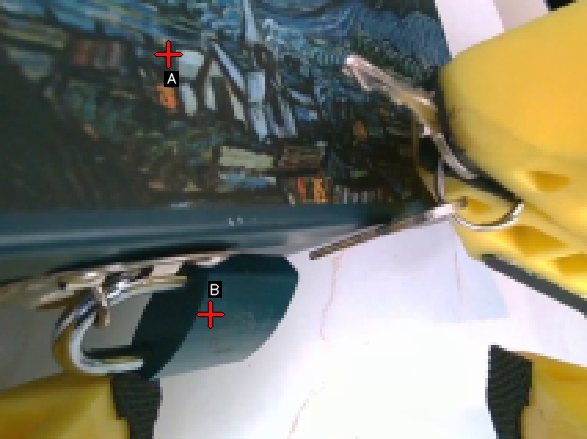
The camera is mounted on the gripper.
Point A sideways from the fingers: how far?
0.018 metres left
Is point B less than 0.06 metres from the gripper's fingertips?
Yes
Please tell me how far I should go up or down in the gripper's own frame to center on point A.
0.063 metres up
